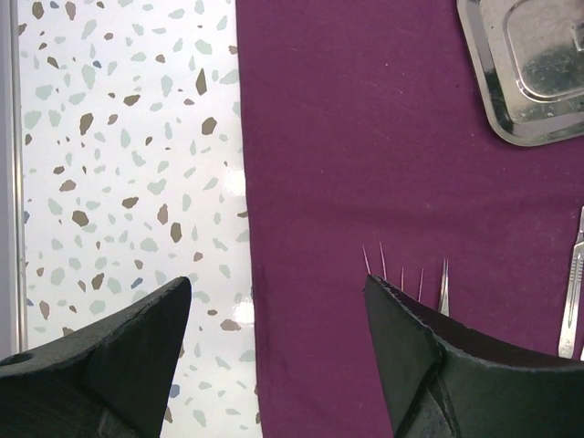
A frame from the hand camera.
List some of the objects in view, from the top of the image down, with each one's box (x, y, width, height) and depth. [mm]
1. maroon cloth: [237, 0, 347, 438]; 330 mm
2. metal tray: [458, 0, 126, 147]; 306 mm
3. metal tweezers: [438, 259, 11, 58]; 318 mm

